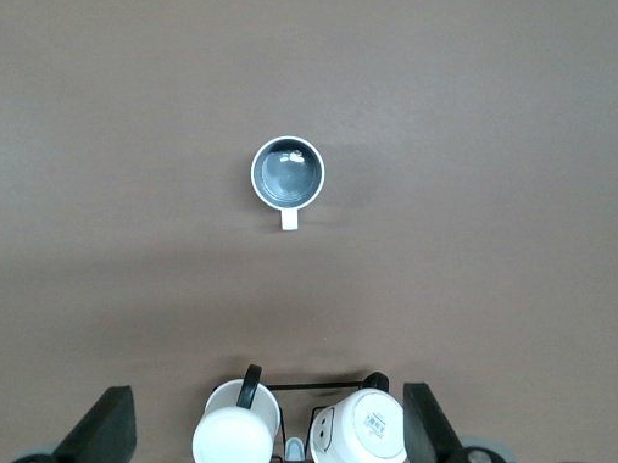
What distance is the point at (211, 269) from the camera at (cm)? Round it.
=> The point at (211, 269) sits about 64 cm away.
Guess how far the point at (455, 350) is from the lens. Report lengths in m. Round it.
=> Estimated at 0.66 m.
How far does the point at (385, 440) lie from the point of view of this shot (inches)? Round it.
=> Looks like 21 in.
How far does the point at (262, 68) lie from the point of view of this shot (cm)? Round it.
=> It's about 60 cm away.
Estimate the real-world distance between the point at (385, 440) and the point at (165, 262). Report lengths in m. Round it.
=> Just about 0.36 m.
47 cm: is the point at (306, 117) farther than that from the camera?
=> yes
